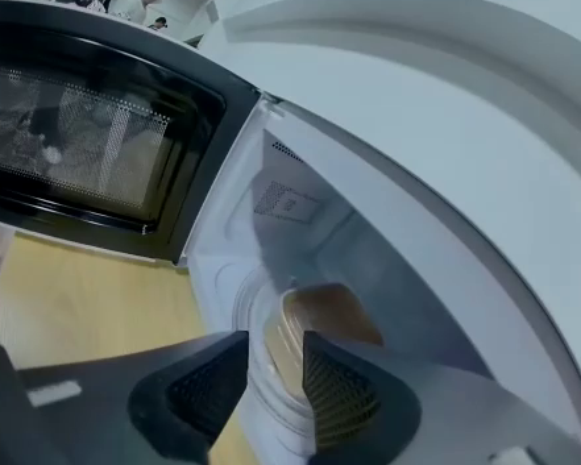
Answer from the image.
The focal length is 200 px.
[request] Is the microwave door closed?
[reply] No, the microwave door is open.
[request] Distance between the surface at (x=196, y=264) and the container located at (x=319, y=312) please
[reply] Approximately 16.3 cm
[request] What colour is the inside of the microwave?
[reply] The inside of the microwave is white.
[request] Of the surface at (x=132, y=208) and the surface at (x=167, y=297), which sits deeper in the scene?
[reply] The surface at (x=167, y=297)
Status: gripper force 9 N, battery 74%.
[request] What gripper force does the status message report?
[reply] The reported gripper force is 9 N.
[request] Less than 70 cm from the camera: is that where the surface at (x=270, y=212) is? Answer yes or no.
[reply] Yes
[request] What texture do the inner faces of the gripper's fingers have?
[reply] They have a ridged texture.
